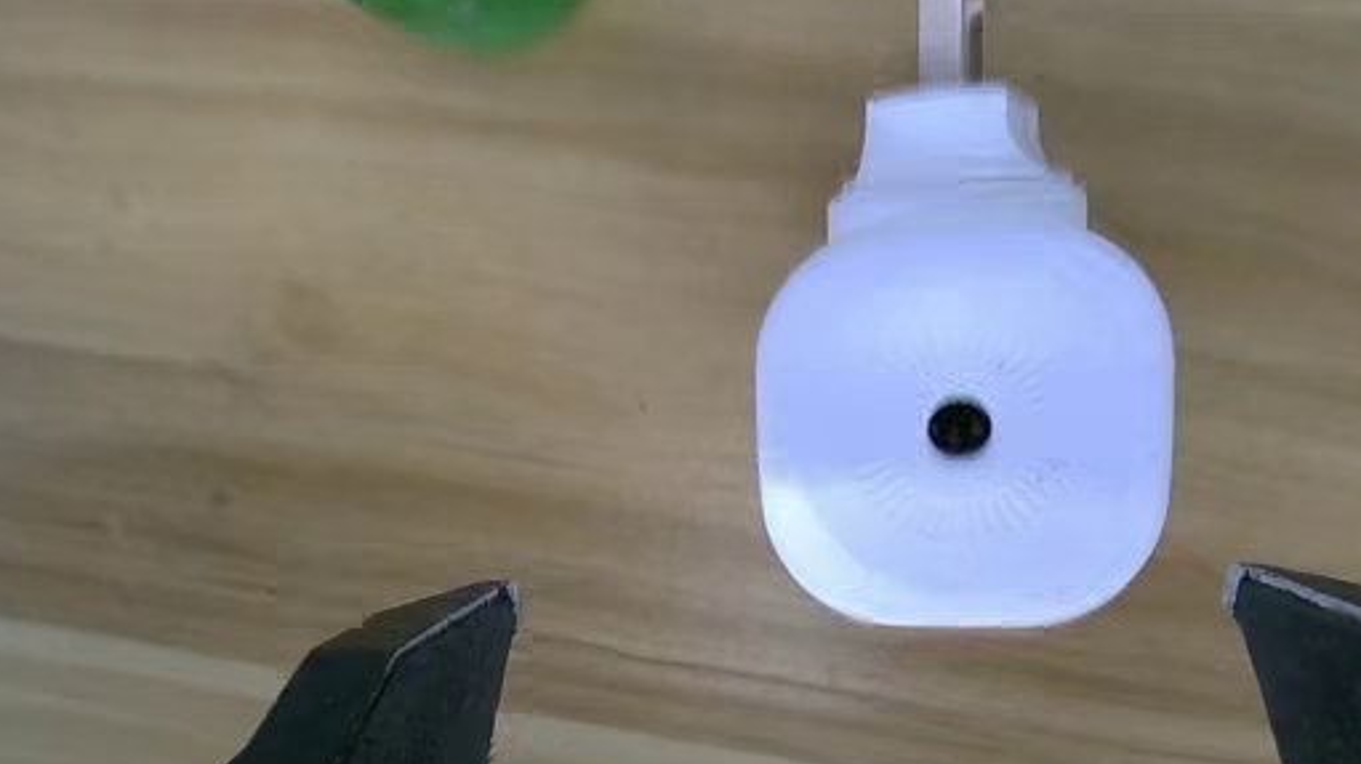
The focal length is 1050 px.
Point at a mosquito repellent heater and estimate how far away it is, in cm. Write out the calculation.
Position in the image: (968, 355)
Endpoints: (773, 303), (1162, 303)
Apparent size = 1162 - 773 = 389 px
Actual size ≈ 4.7 cm
Distance from the camera = focal length * actual size / apparent size = 1050 * 4.7 / 389 = 12.7 cm
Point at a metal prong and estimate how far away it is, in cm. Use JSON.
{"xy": [952, 9], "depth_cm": 15.6}
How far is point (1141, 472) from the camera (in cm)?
12.6
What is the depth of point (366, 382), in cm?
19.0
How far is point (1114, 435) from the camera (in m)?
0.126
